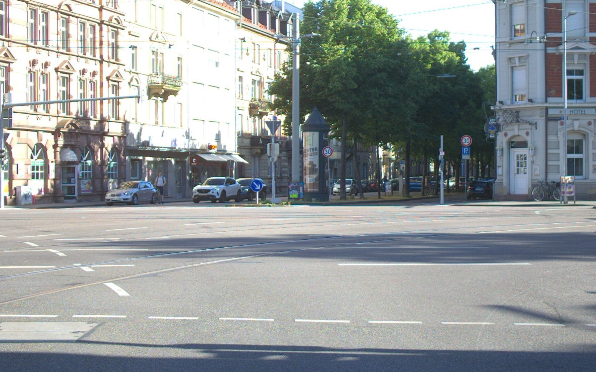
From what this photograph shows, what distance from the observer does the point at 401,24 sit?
69.5 meters

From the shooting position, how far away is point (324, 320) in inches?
432

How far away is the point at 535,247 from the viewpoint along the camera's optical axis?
67.6 feet

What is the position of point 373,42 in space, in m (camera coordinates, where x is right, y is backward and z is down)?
(4.52, -68.14, -8.51)

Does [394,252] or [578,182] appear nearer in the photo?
[394,252]

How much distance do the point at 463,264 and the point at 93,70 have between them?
5645 centimetres

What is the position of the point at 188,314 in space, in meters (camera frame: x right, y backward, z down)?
(-1.07, -11.14, 1.25)

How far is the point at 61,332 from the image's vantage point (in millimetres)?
9814

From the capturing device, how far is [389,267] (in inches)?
658

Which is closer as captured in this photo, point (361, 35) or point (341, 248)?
point (341, 248)

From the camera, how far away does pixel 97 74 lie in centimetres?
7173

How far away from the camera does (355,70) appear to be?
66.1m

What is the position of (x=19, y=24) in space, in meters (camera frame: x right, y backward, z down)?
(-15.26, -62.33, -8.79)

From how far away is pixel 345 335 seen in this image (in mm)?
10151

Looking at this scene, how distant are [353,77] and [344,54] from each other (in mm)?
1476

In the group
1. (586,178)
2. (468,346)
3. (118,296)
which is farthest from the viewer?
(586,178)

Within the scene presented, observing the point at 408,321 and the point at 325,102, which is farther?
the point at 325,102

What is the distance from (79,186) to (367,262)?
2145 inches

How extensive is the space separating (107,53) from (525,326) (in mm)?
64461

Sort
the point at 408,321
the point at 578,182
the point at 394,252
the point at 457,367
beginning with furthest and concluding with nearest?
1. the point at 578,182
2. the point at 394,252
3. the point at 408,321
4. the point at 457,367

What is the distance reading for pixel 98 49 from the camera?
7179cm

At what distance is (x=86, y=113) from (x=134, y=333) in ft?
201

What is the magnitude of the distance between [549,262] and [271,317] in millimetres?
7831
